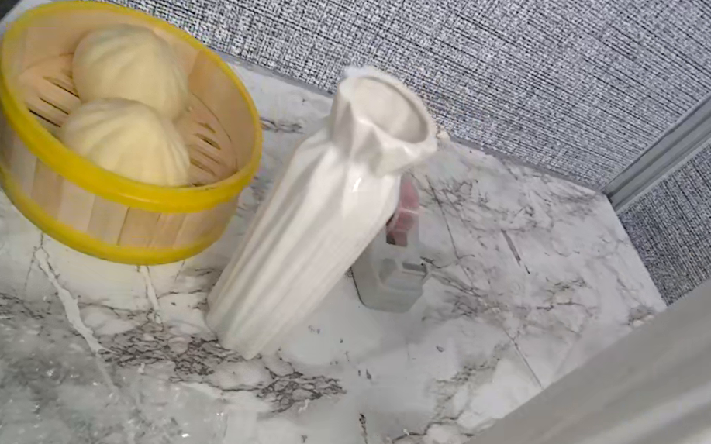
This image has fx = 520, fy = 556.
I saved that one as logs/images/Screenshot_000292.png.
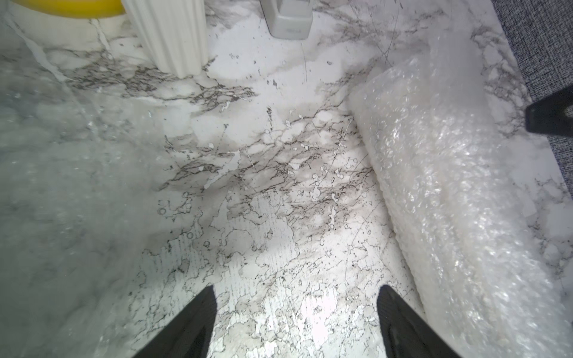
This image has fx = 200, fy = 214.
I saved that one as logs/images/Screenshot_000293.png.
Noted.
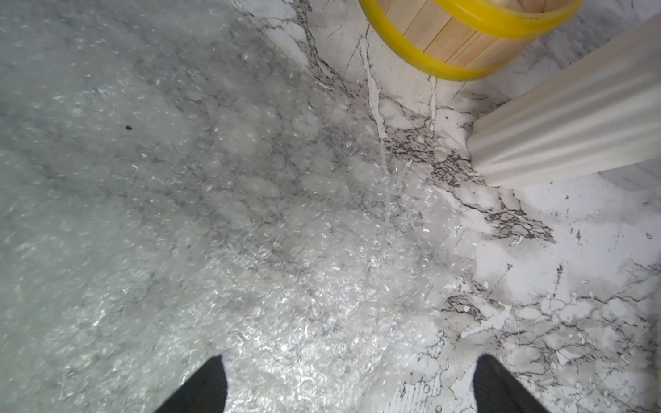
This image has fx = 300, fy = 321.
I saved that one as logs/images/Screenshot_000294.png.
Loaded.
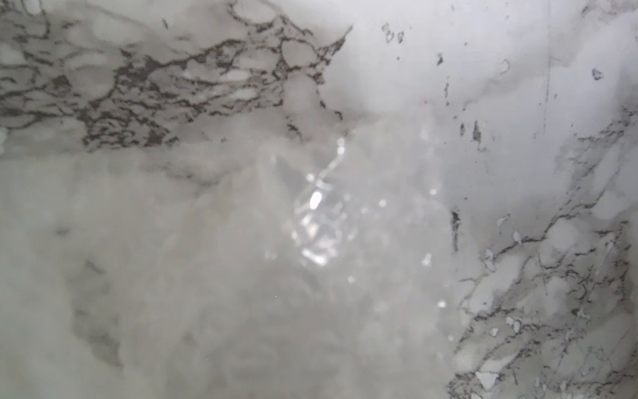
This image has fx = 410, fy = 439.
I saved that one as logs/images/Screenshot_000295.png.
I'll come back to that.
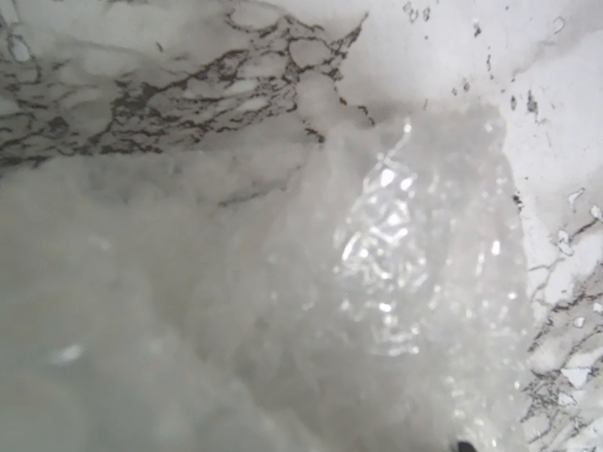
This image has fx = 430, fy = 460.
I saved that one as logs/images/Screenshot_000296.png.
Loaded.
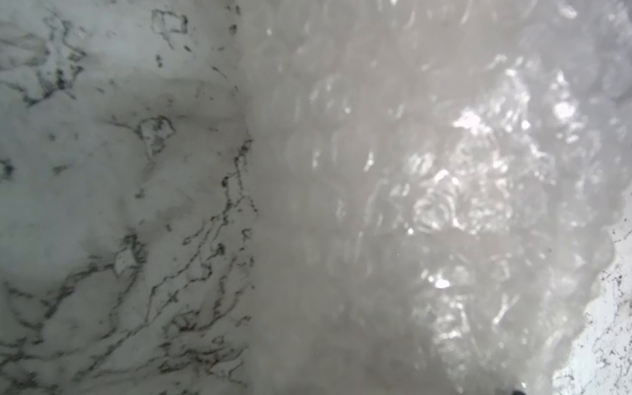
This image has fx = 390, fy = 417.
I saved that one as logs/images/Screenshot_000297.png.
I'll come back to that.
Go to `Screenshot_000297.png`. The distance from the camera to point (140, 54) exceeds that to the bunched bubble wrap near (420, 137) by 4.4 cm.
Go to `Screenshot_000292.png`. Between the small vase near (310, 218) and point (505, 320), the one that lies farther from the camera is point (505, 320).
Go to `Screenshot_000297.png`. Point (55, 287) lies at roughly 10.8 cm from the camera.
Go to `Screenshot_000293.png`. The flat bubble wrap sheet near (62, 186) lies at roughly 15.2 cm from the camera.
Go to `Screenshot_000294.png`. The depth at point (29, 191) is 16.1 cm.
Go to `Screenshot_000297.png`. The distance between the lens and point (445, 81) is 6.2 cm.
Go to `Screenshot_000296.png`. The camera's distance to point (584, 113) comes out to 14.5 cm.
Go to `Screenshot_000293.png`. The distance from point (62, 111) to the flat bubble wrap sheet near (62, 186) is 5.7 cm.
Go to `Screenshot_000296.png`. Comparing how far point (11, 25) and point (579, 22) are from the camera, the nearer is point (11, 25).
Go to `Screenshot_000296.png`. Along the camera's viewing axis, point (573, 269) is 14.5 cm out.
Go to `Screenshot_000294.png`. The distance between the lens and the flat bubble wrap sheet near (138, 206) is 17.1 cm.
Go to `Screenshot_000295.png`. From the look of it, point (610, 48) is 21.5 cm from the camera.
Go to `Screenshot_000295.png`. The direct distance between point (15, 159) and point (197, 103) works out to 4.8 cm.
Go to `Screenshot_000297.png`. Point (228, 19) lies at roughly 11.1 cm from the camera.
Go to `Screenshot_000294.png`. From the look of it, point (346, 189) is 19.9 cm from the camera.
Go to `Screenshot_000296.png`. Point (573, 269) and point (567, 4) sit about 8.8 cm from each other.
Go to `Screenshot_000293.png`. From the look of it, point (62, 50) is 16.8 cm from the camera.
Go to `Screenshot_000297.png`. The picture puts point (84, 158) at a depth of 10.7 cm.
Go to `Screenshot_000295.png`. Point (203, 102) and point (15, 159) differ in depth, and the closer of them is point (15, 159).
